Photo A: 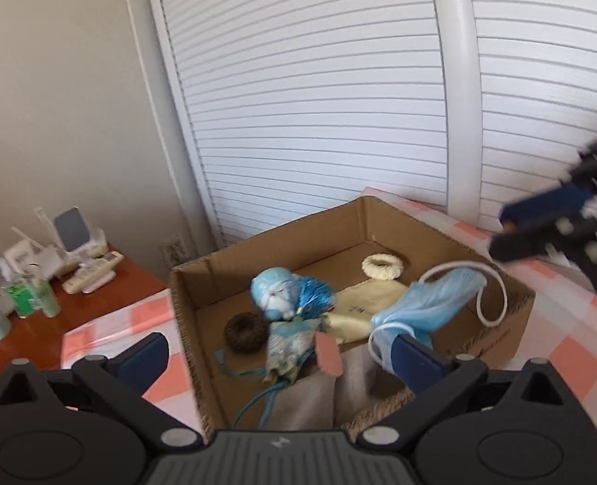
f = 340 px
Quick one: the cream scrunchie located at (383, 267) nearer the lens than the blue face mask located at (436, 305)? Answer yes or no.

no

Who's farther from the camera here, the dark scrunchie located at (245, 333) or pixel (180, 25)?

pixel (180, 25)

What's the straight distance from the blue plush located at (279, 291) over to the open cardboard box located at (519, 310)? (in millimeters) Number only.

210

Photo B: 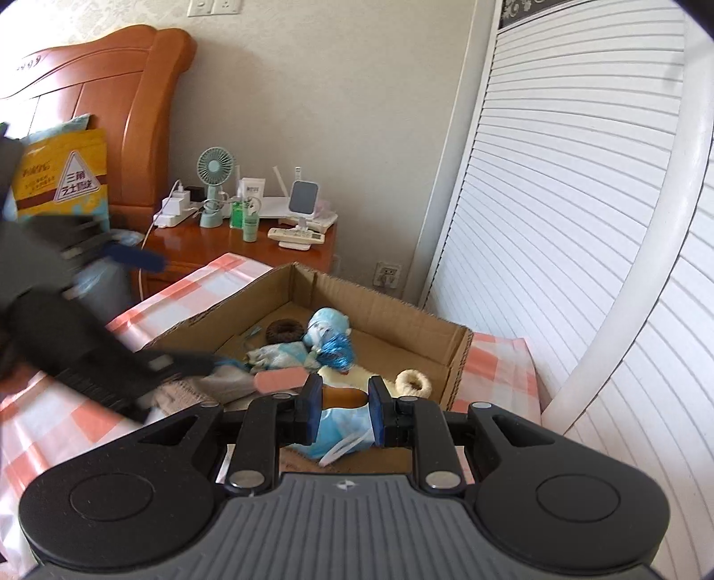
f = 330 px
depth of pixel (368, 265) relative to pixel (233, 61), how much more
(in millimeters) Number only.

381

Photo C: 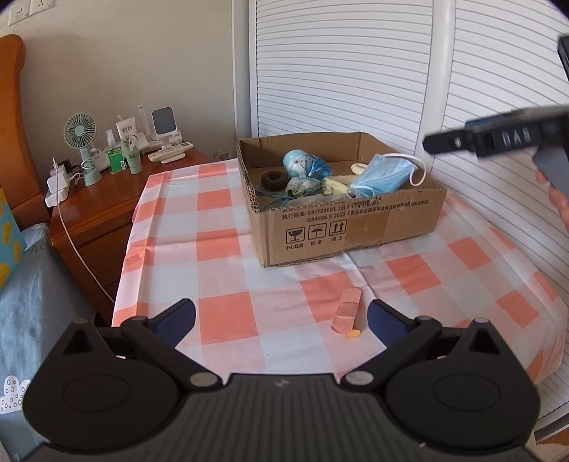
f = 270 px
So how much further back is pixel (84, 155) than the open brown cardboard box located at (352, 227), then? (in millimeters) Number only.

277

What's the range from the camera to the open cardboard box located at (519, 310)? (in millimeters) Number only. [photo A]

206

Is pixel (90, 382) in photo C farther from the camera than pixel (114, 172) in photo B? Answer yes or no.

no

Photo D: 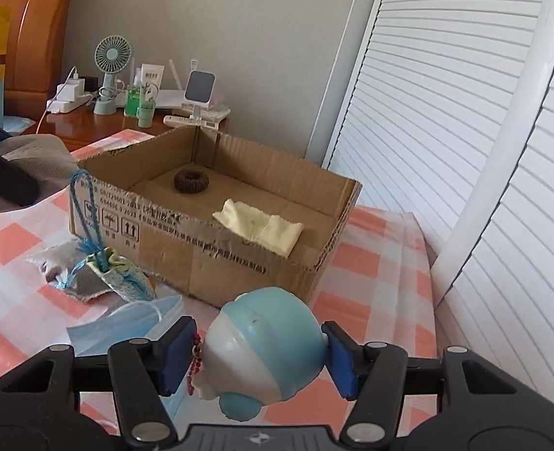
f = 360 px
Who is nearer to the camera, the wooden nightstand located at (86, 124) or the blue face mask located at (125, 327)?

blue face mask

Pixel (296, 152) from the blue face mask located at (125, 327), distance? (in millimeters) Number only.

1036

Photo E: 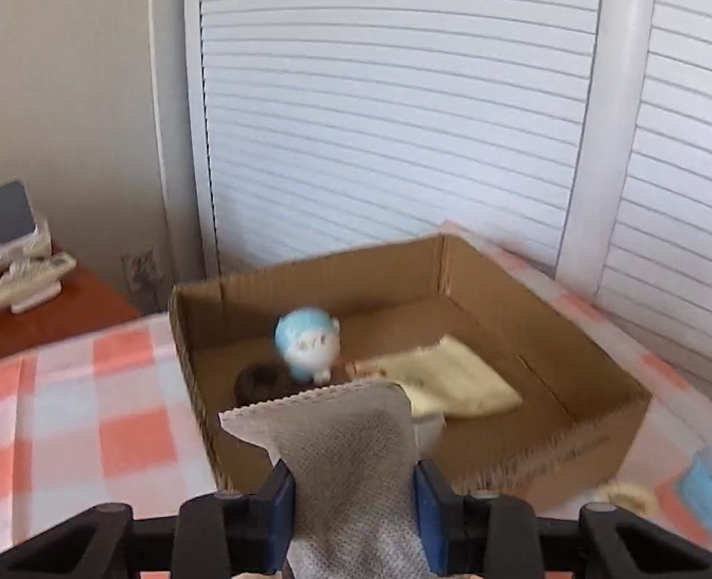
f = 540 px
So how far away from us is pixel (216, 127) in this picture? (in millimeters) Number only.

930

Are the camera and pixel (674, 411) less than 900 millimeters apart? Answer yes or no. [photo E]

yes

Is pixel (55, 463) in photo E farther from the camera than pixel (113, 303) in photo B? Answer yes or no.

no

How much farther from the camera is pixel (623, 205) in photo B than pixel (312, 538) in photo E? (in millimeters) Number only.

166

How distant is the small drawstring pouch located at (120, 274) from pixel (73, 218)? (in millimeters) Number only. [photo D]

105

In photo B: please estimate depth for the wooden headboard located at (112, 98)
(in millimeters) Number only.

633

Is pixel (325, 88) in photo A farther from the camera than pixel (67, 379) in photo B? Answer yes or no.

yes

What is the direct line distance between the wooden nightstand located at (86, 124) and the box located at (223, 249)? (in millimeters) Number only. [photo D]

689

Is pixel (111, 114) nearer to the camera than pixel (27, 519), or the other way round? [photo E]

pixel (27, 519)

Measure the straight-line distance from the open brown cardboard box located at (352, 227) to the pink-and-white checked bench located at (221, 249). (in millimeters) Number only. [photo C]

161

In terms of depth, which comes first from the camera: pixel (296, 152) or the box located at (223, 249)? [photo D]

box located at (223, 249)

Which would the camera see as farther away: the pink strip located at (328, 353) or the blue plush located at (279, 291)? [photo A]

blue plush

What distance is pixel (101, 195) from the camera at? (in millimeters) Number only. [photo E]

913

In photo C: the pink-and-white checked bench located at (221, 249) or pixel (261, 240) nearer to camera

pixel (261, 240)

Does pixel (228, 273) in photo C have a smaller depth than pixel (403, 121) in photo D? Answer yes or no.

yes

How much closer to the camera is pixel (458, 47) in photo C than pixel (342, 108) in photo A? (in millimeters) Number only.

238

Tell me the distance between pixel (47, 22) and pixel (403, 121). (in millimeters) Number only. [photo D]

906

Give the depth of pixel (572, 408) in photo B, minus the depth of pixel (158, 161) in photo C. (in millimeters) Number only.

-382

